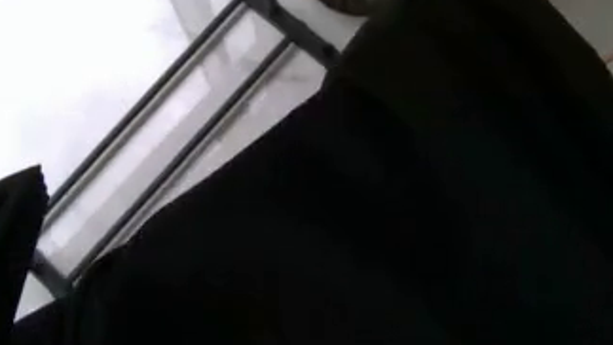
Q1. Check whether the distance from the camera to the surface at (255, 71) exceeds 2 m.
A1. No

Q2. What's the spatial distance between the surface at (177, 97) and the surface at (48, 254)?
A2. 0.40 m

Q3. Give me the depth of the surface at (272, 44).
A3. 1.23 m

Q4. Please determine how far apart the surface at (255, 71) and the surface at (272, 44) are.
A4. 0.06 m

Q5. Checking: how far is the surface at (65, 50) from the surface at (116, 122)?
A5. 0.19 m

